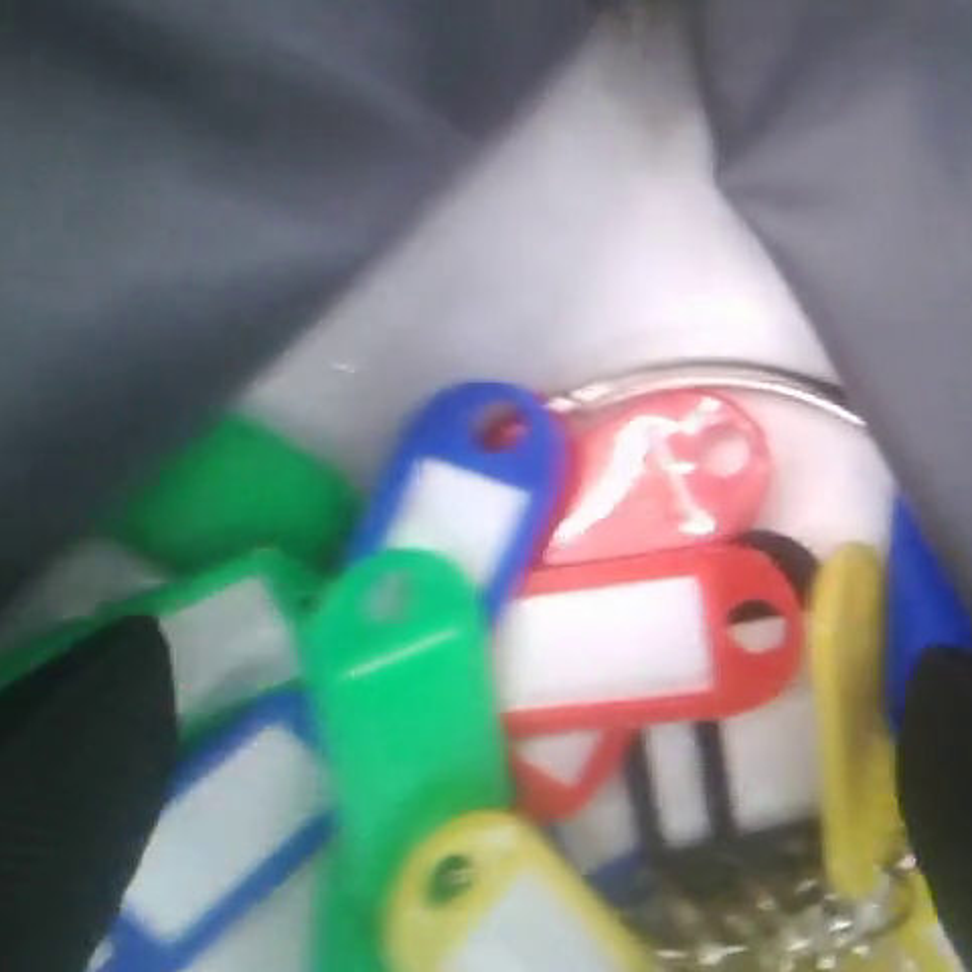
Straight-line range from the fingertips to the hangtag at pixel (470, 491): 3 cm.
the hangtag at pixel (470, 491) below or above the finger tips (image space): Above.
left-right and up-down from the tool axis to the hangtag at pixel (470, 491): Left: 1 cm and up: 2 cm.
